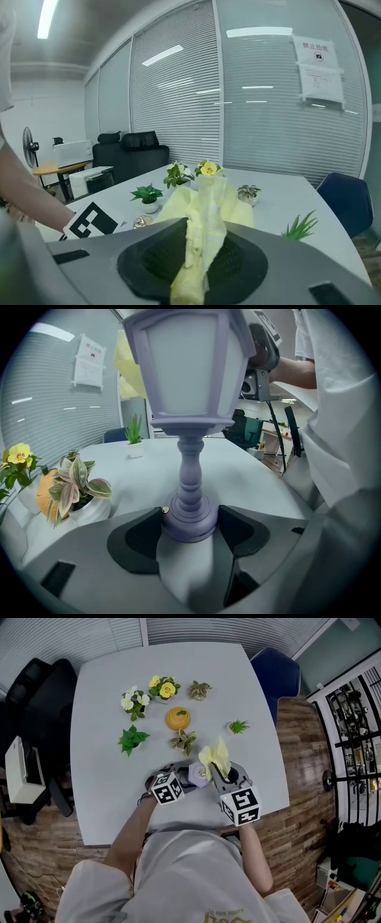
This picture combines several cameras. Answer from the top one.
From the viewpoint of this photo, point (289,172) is 62.5 centimetres away.
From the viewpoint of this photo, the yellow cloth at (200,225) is 9.3 centimetres away.
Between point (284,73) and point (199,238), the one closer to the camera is point (199,238).
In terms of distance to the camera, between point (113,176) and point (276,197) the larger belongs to point (113,176).
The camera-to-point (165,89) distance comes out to 100.2 centimetres.
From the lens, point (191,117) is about 92.1 centimetres away.
